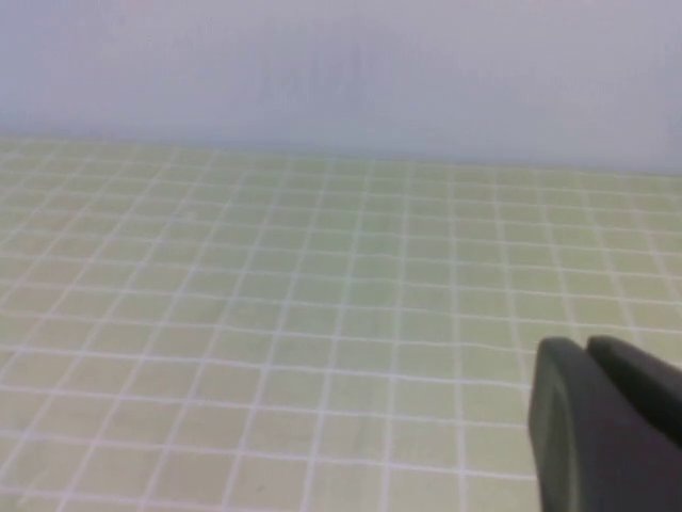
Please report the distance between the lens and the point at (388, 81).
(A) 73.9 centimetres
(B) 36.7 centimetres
A
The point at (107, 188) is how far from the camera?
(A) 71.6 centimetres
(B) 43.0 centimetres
A
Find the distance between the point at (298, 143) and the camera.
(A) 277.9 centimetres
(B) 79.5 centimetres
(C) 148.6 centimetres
B
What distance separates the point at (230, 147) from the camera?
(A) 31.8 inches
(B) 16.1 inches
A
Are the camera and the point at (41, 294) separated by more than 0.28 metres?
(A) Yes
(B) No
A
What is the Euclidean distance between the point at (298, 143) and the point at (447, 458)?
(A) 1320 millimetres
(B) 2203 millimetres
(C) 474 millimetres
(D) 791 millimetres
C
